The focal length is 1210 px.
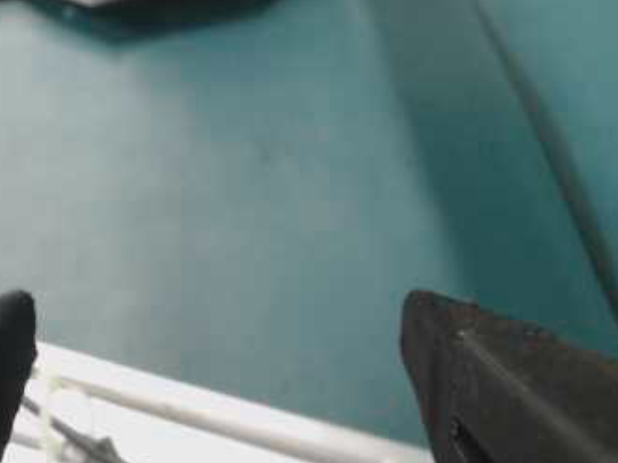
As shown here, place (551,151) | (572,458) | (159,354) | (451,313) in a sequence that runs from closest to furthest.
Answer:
(572,458) < (451,313) < (159,354) < (551,151)

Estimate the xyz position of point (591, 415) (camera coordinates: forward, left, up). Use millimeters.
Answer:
(104, -24, -16)

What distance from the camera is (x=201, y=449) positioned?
17.09 inches

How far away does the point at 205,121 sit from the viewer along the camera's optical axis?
61.4 cm

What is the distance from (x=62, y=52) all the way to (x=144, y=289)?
196mm

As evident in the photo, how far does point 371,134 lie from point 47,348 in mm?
201

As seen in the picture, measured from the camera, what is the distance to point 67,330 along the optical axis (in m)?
0.52

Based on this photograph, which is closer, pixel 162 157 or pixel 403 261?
pixel 403 261

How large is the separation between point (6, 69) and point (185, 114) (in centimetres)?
11.8

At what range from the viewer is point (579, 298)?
0.51 metres

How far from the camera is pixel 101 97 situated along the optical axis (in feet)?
2.09

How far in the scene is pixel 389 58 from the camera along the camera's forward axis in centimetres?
63.5

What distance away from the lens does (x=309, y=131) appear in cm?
60.0

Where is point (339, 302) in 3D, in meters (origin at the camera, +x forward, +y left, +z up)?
(0.518, -0.013, -0.030)

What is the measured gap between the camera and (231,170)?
0.59 meters

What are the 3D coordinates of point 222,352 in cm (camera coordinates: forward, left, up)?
(50.4, 3.6, -5.1)

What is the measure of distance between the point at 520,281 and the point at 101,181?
0.21 m

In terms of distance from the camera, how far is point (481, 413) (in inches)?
4.92

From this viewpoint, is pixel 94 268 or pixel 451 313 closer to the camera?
pixel 451 313

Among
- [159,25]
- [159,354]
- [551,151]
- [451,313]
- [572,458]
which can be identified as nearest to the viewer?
[572,458]

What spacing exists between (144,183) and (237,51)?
108 millimetres

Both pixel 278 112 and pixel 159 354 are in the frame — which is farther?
pixel 278 112

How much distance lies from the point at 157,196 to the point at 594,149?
0.20 metres
